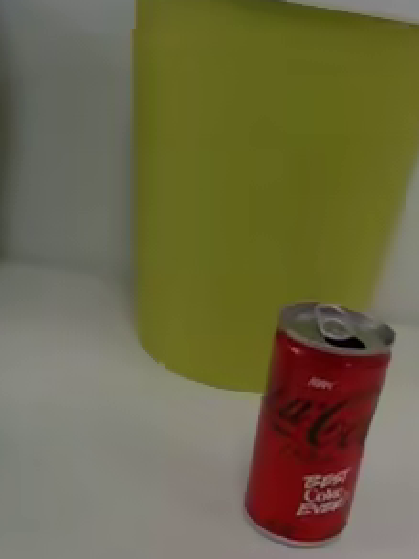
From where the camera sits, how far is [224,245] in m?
0.448

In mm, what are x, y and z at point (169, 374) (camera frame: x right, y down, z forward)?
(-26, 62, 491)

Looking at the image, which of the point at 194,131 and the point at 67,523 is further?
the point at 194,131

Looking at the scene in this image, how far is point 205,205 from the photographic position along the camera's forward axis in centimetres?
44.4

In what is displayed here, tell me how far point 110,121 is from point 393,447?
0.331 metres

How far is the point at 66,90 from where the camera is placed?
59.9 cm

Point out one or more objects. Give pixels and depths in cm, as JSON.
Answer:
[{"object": "light green bin", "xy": [282, 177], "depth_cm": 42.6}, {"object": "red can", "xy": [314, 425], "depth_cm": 31.4}]

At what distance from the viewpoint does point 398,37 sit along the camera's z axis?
398mm

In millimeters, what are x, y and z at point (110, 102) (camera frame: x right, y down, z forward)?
(-74, -131, 599)

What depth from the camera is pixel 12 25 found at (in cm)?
58.7

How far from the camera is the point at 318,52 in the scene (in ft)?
1.298

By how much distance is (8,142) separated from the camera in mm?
617

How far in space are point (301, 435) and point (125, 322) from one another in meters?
0.264

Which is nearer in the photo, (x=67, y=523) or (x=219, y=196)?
(x=67, y=523)

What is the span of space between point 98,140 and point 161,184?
0.544 ft

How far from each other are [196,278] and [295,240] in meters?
0.065

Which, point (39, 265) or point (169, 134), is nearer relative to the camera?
point (169, 134)

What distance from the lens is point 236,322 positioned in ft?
1.520
